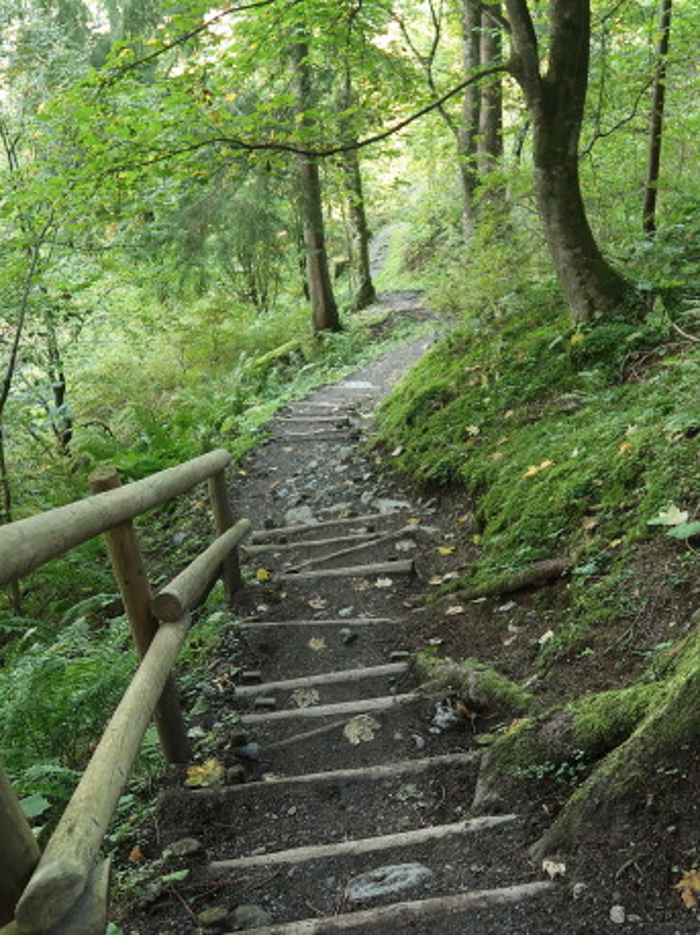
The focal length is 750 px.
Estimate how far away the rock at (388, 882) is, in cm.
283.4
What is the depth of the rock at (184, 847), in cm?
311.7
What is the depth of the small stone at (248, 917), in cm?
275.8
